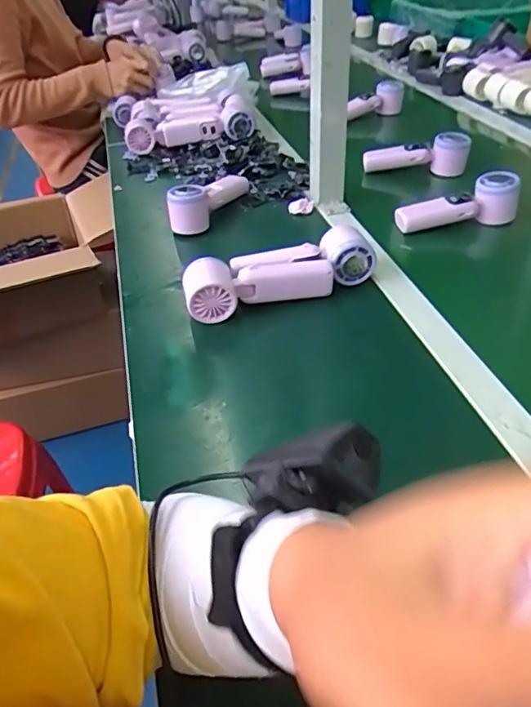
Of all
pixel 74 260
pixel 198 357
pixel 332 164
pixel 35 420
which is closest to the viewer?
pixel 198 357

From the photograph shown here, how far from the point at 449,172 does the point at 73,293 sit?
2.876 feet

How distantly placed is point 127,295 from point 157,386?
0.172 meters

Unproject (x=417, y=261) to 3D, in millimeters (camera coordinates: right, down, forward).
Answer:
(221, -134, 790)

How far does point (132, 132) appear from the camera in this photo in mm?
987

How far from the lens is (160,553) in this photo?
0.282 metres

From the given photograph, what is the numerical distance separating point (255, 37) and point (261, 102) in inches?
30.26

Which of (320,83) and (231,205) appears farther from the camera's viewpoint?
(231,205)

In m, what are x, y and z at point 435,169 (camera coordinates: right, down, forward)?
(0.277, -0.301, 0.886)

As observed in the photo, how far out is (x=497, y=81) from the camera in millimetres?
1119

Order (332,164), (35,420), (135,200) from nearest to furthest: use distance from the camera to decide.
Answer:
(332,164) → (135,200) → (35,420)

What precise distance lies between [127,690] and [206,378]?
319mm

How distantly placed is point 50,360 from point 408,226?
967 mm

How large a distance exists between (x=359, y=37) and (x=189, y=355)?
1605 millimetres

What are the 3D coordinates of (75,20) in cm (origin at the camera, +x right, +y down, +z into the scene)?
(-72.4, -127.3, 206.8)

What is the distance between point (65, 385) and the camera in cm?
141.6

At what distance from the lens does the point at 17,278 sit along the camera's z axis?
1017mm

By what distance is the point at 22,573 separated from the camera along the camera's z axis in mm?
212

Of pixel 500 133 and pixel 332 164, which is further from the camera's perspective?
pixel 500 133

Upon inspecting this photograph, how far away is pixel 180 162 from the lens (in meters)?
0.966

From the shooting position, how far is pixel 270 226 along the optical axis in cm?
82.1

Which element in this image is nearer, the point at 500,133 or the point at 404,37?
the point at 500,133

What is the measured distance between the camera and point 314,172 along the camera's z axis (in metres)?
0.821
